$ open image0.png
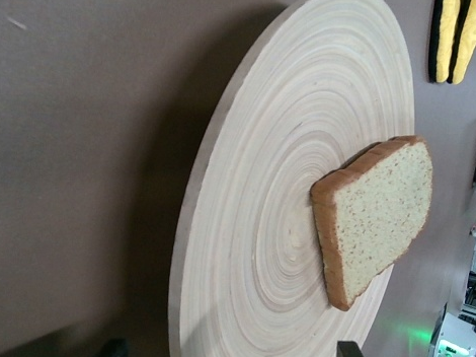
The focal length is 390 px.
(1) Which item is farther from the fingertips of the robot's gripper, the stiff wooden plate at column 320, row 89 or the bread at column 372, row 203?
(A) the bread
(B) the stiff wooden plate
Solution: A
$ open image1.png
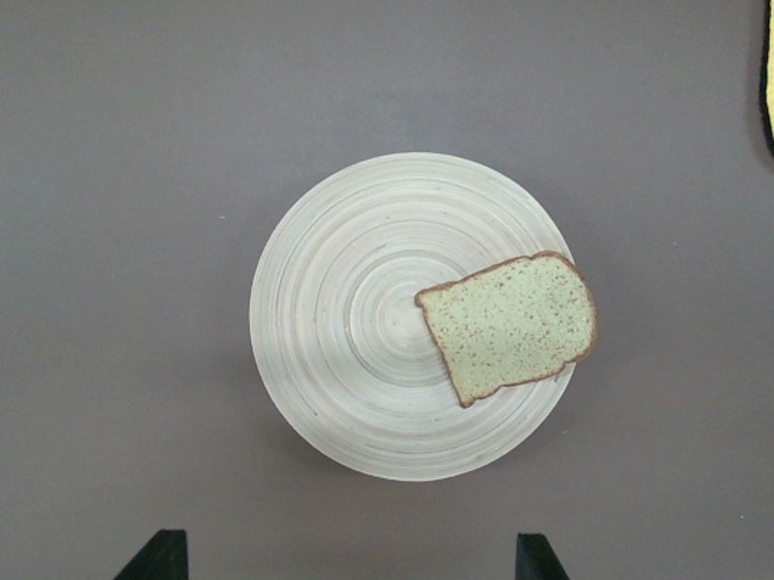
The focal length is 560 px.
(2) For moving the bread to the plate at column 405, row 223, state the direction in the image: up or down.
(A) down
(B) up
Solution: B
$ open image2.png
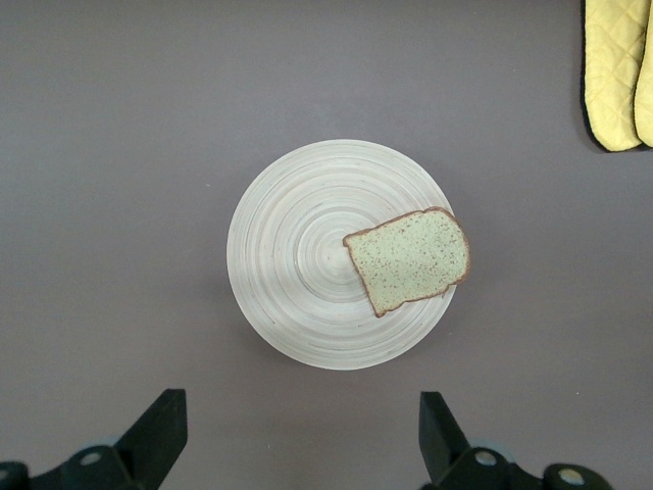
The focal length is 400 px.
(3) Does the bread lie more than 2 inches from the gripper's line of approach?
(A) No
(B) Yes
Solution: B
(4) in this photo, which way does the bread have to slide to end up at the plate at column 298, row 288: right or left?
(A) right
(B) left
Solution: B
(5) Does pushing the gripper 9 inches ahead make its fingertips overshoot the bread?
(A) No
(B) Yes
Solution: A
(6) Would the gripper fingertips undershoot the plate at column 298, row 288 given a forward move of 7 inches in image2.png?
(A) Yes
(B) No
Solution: A
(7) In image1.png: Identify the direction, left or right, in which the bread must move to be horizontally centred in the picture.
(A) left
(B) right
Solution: A
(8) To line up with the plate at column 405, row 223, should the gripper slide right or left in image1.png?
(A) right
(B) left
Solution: A
